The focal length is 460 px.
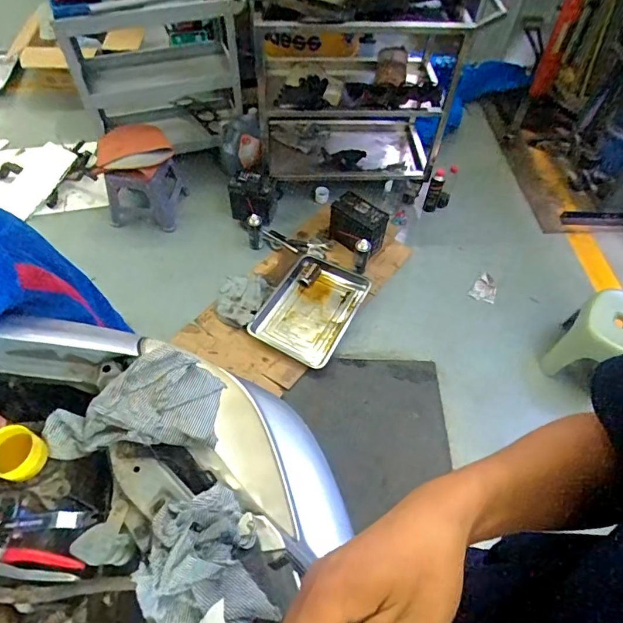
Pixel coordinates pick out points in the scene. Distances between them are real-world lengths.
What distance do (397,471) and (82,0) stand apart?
6.852 ft

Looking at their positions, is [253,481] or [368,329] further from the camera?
[368,329]

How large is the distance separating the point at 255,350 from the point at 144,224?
0.918m

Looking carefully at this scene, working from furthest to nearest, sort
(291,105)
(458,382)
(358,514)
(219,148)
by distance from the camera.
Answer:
(219,148) → (291,105) → (458,382) → (358,514)

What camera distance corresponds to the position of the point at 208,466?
718 mm

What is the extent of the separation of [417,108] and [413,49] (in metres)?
0.338

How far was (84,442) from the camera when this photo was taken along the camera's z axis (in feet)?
2.329

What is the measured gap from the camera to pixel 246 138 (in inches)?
87.95

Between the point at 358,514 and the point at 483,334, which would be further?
the point at 483,334

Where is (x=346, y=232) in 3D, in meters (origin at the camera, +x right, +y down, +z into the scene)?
(0.159, -0.362, 2.096)

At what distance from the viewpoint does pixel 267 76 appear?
6.709ft

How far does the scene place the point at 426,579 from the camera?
0.263 m

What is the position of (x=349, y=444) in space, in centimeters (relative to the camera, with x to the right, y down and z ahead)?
(13.3, 46.8, 161.5)

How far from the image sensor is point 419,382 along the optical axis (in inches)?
71.33

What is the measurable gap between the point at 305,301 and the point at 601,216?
1748mm

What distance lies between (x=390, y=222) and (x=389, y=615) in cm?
205.7

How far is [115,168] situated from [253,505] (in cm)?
167.1

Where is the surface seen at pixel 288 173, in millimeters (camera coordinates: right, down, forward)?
(-116, -692, 2308)

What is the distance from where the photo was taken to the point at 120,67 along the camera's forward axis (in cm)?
240.5

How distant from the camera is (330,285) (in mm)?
2024

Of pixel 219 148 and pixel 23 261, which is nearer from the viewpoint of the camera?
pixel 23 261

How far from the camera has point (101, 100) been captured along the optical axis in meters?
2.474

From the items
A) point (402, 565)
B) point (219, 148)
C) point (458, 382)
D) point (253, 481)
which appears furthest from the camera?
point (219, 148)
